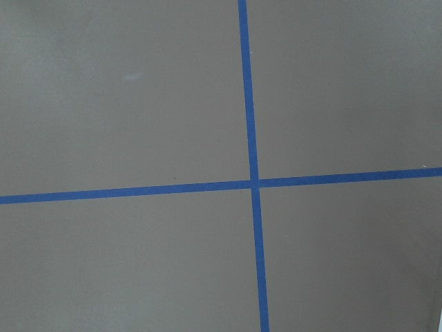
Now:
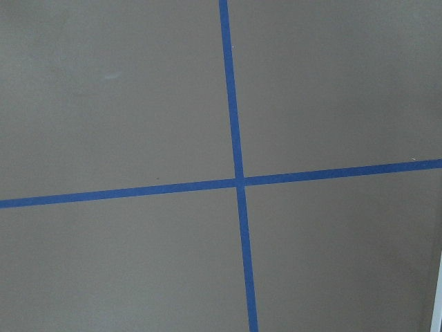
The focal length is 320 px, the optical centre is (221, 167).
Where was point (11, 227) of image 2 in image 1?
[27, 222]
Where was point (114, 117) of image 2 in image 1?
[133, 117]
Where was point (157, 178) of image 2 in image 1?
[174, 178]
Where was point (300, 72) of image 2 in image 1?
[316, 78]
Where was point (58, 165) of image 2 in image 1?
[76, 162]
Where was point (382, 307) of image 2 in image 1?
[391, 309]
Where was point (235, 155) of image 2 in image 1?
[250, 157]
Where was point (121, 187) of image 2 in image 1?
[138, 186]
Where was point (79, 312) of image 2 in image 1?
[92, 308]
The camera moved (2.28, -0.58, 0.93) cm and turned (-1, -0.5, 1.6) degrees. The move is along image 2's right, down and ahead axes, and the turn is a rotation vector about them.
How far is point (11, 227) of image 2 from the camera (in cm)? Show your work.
In image 1: (27, 222)
Lens distortion: small
With the camera's turn undone = (27, 222) rotated by (1, 0.5, -1.6) degrees = (33, 221)
Parallax in x = 33 − 11 = 22 px
Pixels from centre = 33 − 221 = -188 px
Depth = (focal length × move right − pixels from centre × move ahead) / parallax = (320 × 2.28 − (-188) × 0.93) / 22 = (729.6 − (-174.84)) / 22 = 904.44 / 22 = 41.1 cm
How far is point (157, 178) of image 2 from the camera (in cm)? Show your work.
In image 1: (174, 178)
Lens distortion: small
With the camera's turn undone = (174, 178) rotated by (1, 0.5, -1.6) degrees = (177, 174)
Parallax in x = 177 − 157 = 20 px
Pixels from centre = 177 − 221 = -44 px
Depth = (focal length × move right − pixels from centre × move ahead) / parallax = (320 × 2.28 − (-44) × 0.93) / 20 = (729.6 − (-40.92)) / 20 = 770.52 / 20 = 38.5 cm
